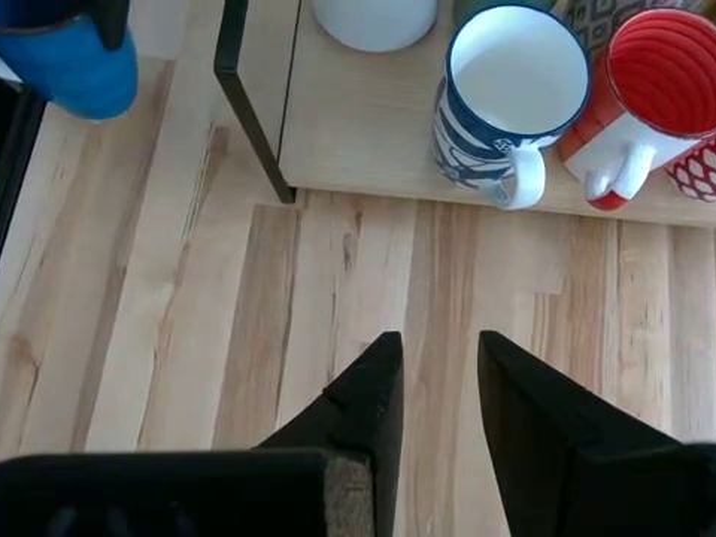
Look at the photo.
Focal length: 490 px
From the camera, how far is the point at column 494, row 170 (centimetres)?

Somewhere near 30.0 cm.

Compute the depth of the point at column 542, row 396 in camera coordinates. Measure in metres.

Maybe 0.073 m.

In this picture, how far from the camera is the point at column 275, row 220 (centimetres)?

That's 40.2 cm.

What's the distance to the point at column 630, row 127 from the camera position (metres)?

The depth is 0.267 m.

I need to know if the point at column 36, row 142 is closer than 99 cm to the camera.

yep

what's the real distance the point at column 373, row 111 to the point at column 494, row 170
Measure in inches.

Estimated: 4.7 in.

